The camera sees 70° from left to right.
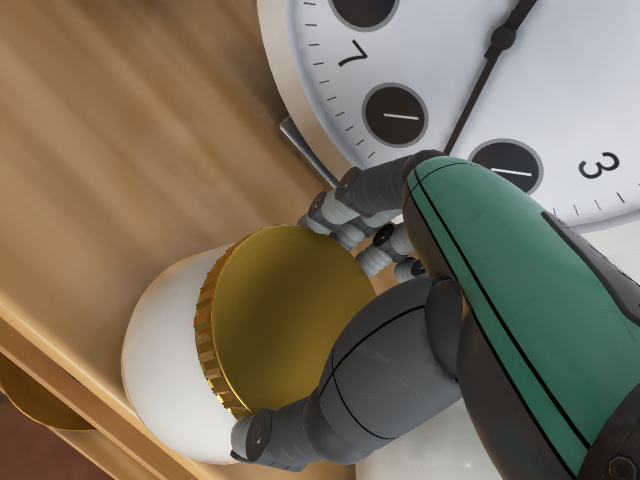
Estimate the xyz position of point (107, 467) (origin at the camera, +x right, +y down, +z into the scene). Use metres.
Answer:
(-0.383, 0.410, 0.818)

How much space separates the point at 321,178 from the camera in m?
0.398

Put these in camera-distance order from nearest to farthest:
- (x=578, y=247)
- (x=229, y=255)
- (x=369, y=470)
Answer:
(x=578, y=247) < (x=229, y=255) < (x=369, y=470)

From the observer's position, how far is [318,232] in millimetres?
210

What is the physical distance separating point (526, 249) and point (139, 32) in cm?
34.0

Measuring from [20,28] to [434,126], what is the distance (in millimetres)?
281

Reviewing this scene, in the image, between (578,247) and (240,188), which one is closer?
(578,247)

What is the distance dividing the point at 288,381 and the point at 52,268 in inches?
6.31

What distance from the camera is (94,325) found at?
255 millimetres

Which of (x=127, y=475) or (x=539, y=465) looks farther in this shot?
(x=127, y=475)

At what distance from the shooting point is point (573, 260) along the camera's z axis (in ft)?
0.294

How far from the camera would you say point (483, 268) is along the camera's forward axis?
0.303 ft

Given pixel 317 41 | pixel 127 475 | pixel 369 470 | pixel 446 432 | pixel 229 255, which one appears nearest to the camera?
pixel 229 255

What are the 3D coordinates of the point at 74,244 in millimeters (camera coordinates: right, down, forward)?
(-142, 3, 263)

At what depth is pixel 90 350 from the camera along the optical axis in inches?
9.85

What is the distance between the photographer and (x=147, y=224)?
0.293 m

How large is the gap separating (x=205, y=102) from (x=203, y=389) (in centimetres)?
24.3

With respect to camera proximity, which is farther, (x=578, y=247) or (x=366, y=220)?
(x=366, y=220)

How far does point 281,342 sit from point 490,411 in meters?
0.112

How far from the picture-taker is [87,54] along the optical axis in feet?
1.006

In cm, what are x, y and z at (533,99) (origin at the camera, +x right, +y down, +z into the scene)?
(13.7, -9.0, 29.1)

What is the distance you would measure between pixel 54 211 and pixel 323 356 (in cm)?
18.3

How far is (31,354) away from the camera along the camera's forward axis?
513 mm
